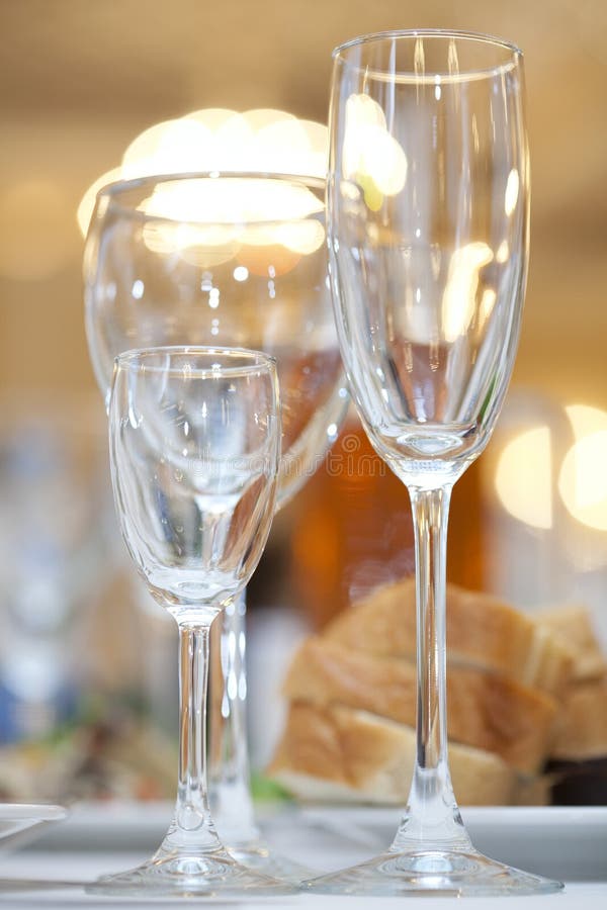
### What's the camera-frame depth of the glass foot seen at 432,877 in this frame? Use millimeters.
471 mm, roughly.

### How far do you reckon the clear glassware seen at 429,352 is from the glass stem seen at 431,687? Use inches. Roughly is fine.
It's about 3 in.

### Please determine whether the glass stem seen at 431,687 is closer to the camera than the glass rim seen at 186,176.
yes

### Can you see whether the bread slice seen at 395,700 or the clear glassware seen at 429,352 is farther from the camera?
The bread slice is further away.

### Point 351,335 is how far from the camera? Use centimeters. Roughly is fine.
Estimated at 51 cm.

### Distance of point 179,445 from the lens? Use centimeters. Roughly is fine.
Estimated at 51 cm.

